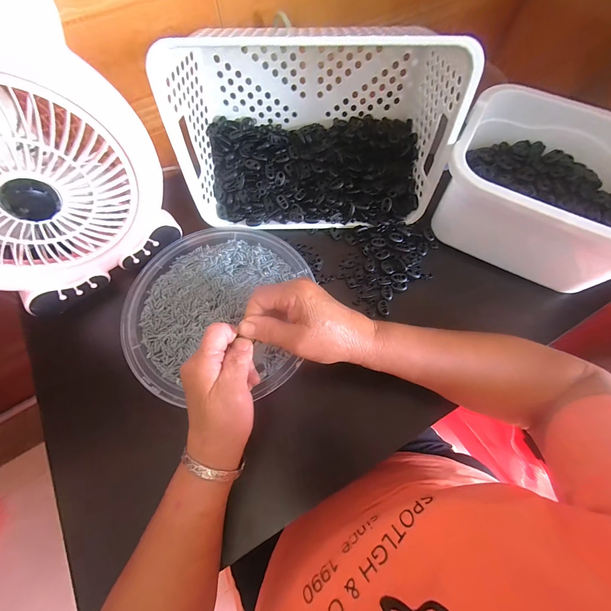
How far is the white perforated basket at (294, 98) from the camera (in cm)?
35.7
